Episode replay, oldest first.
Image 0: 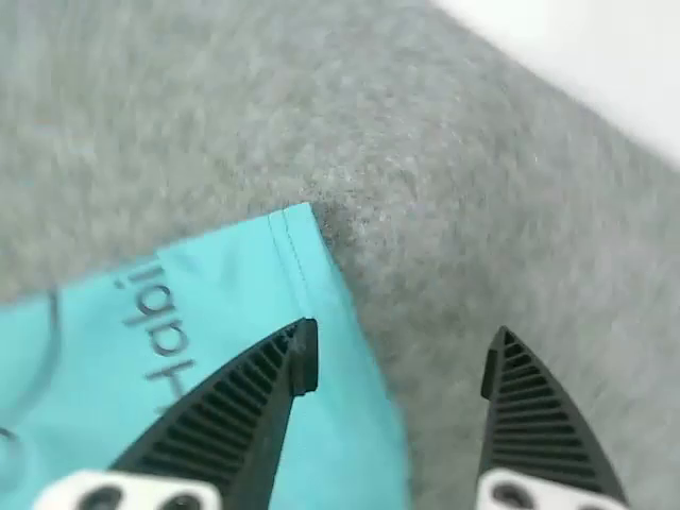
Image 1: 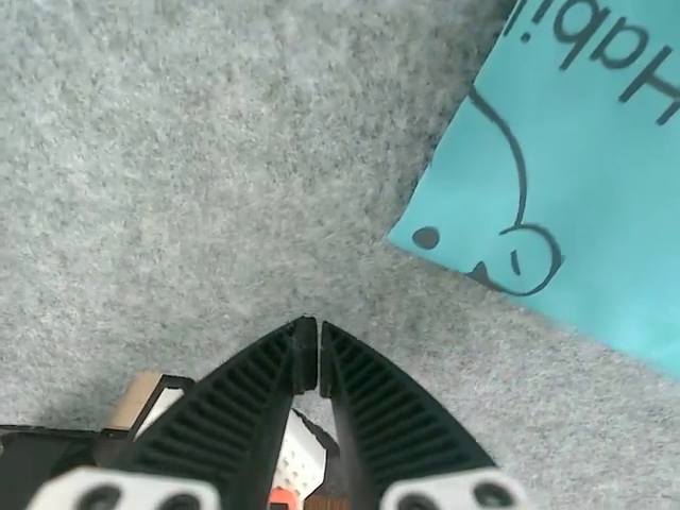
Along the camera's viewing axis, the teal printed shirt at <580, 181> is 155 millimeters out.
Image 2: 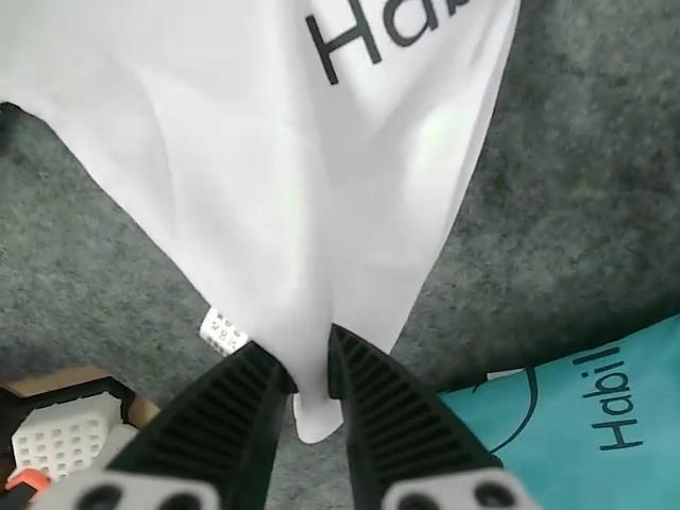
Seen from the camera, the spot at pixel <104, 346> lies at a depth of 240 millimeters.
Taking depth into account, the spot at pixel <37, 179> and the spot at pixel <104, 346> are 87 millimeters apart.
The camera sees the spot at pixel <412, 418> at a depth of 95 millimeters.
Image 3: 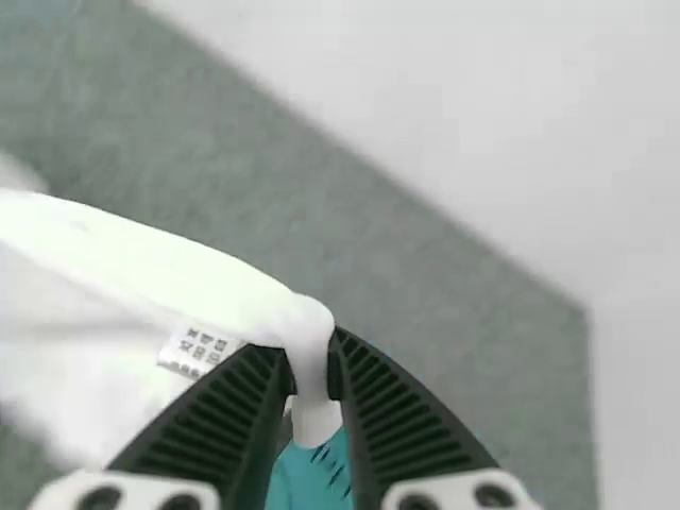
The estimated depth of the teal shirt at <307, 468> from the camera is 343 millimeters.
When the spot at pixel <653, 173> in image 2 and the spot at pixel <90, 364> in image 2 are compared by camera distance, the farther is the spot at pixel <90, 364> in image 2.
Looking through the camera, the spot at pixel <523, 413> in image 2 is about 218 millimeters away.
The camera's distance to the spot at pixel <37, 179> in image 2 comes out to 201 millimeters.
